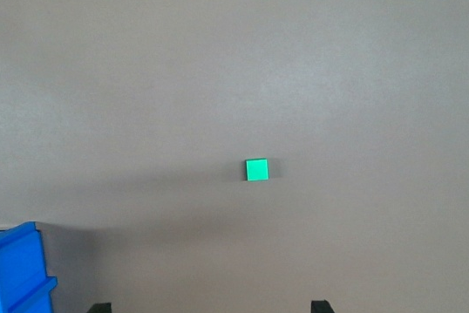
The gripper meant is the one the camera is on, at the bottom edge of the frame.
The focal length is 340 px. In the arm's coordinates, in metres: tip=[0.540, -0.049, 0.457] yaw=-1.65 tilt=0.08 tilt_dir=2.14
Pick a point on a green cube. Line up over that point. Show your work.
Green cube: pixel (256, 170)
Going straight down, the gripper lands at: (243, 175)
Gap right in the picture ≈ 0.024 m
Gap up in the picture ≈ 0.012 m
Picture right, in the arm's axes = (cos(yaw), sin(yaw)) = (cos(-1.65), sin(-1.65)) = (-0.079, -0.997)
Picture up, in the arm's axes = (-sin(yaw), cos(yaw)) = (0.997, -0.079)
Move = gap right * picture right + gap up * picture up = 0.024 * (-0.079, -0.997) + 0.012 * (0.997, -0.079) = (0.010, -0.025) m
Target = tip + move = (0.540, -0.049) + (0.010, -0.025) = (0.550, -0.074) m
Distance to move = sqrt(0.010^2 + (-0.025)^2) = 0.027 m
Already lined up (within 0.02 m)? 0.027 >= 0.02, so no
